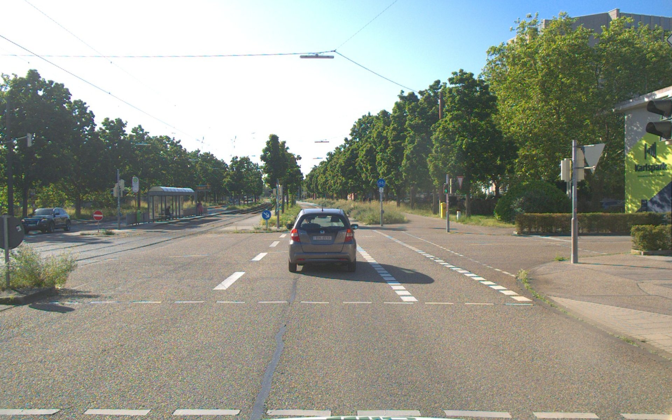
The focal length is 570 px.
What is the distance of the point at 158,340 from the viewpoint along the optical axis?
6818 millimetres

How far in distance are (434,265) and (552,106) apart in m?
31.6

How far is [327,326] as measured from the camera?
302 inches

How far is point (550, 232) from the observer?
104 feet

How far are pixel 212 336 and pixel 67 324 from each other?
2.24 metres

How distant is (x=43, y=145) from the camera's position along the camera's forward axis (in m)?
53.5

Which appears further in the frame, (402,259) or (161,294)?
(402,259)

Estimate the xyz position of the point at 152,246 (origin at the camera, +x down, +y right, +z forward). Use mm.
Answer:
(1622, -7975, 23884)

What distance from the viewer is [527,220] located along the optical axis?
31630 mm

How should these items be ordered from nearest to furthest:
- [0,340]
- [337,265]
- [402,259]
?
[0,340] → [337,265] → [402,259]

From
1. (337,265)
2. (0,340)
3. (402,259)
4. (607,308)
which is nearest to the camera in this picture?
(0,340)

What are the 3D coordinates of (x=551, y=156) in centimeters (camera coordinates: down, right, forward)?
(-419, 1855, 4992)

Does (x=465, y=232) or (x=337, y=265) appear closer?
(x=337, y=265)

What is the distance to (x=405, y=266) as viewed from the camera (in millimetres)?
15396

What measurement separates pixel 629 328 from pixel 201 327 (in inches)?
227

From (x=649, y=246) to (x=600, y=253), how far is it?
5.02 feet

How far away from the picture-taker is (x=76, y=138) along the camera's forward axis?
213ft

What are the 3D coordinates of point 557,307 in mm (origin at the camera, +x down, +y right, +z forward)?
(1602, 3575, 9380)

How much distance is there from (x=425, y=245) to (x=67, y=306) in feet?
53.4

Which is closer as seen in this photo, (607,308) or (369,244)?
(607,308)

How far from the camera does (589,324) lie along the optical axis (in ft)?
26.2

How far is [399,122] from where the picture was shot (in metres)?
65.5

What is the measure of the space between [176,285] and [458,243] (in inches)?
594
